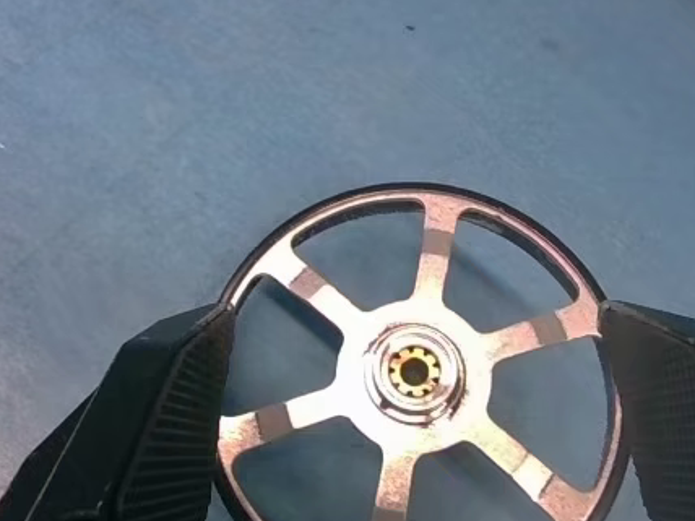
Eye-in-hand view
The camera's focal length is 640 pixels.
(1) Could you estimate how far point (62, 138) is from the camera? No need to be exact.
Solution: 6 inches
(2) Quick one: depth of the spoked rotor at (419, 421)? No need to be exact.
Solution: 4 inches
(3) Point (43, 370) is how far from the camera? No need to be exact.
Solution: 5 inches
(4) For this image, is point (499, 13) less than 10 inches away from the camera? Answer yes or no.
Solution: yes
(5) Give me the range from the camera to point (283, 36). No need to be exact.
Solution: 7 inches
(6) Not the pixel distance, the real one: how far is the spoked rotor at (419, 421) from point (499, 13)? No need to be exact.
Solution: 6 inches
